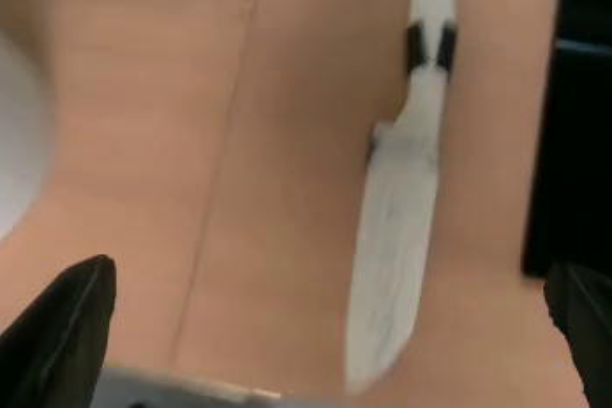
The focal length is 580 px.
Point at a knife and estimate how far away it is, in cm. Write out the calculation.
Location: (399, 235)
Opposite edges: (367, 177), (437, 188)
Span in pixels = √((437 − 367)² + (188 − 177)²) = 71 px
True span ≈ 4.4 cm
Depth = focal length × true span ÷ span in pixels = 580 × 4.4 ÷ 71 = 35.9 cm
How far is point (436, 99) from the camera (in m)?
0.361
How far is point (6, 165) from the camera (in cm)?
35.4
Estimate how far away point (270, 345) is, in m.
0.357
